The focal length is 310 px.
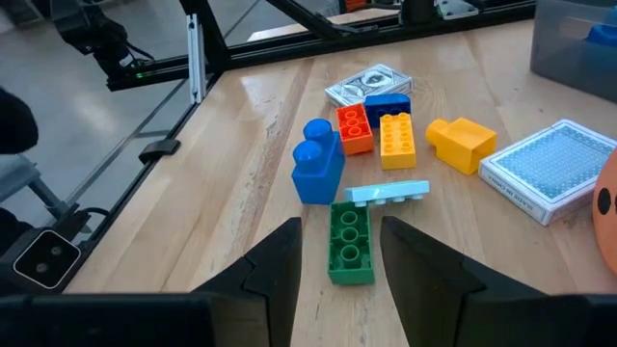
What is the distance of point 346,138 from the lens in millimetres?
331

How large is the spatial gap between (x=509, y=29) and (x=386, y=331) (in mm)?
464

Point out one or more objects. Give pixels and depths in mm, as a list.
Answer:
- green brick (349, 240): 244 mm

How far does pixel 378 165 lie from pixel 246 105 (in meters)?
0.251

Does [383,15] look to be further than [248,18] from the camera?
No

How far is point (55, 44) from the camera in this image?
4.089m

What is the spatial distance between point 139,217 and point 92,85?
3.848 metres

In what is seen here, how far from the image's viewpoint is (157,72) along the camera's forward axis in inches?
25.07

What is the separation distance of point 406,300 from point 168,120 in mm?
2551

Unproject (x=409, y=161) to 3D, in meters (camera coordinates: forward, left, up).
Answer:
(0.294, -0.094, 0.013)

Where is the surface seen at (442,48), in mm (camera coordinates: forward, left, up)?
(456, -194, 186)

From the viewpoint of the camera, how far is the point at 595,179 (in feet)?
0.734

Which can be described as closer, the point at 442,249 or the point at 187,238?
the point at 442,249

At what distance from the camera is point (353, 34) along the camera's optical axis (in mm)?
515

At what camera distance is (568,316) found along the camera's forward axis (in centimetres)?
3.7

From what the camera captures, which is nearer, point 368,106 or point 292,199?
point 292,199

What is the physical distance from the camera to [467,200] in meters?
0.259

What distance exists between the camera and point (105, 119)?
2652 mm
